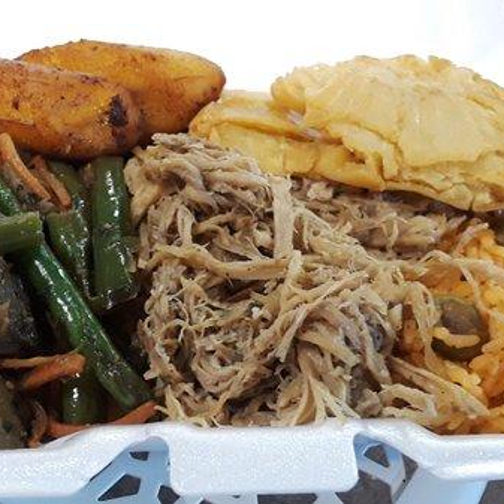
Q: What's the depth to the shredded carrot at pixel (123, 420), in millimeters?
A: Depth: 264 millimeters.
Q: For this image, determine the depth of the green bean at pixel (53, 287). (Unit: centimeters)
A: 27.5 centimeters.
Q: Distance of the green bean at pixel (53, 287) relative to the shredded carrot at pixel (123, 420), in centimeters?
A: They're about 3.9 centimeters apart.
